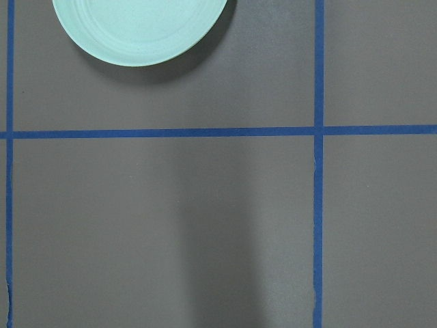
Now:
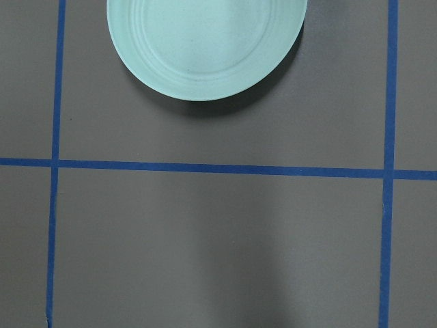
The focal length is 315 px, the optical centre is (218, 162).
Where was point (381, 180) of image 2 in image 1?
[312, 136]
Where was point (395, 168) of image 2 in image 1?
[324, 125]
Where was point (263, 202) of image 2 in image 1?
[206, 162]
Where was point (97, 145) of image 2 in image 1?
[49, 116]
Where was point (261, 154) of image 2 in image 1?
[202, 117]
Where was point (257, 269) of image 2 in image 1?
[202, 226]
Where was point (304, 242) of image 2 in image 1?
[244, 198]
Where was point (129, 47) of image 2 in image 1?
[73, 19]
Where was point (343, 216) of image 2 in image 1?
[278, 172]
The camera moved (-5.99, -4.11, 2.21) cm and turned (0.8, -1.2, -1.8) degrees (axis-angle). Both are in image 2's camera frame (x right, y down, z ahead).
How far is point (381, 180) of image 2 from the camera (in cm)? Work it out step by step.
Same point in image 1: (312, 136)
Lens distortion: small
Without the rotation = (312, 136) rotated by (-0.8, 1.2, 1.8) degrees = (320, 143)
Shift in x = 320 - 381 = -61 px
Pixels from centre = 320 - 218 = 102 px
Depth = (focal length * move right - pixels from centre * move ahead) / shift = (315 * (-5.99) - 102 * 2.21) / (-61) = (-1886.85 - 225.42) / (-61) = -2112.27 / (-61) = 34.6 cm
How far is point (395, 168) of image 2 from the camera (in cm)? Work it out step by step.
Same point in image 1: (324, 125)
Lens distortion: small
Without the rotation = (324, 125) rotated by (-0.8, 1.2, 1.8) degrees = (332, 133)
Shift in x = 332 - 395 = -63 px
Pixels from centre = 332 - 218 = 114 px
Depth = (focal length * move right - pixels from centre * move ahead) / shift = (315 * (-5.99) - 114 * 2.21) / (-63) = (-1886.85 - 251.94) / (-63) = -2138.79 / (-63) = 33.9 cm
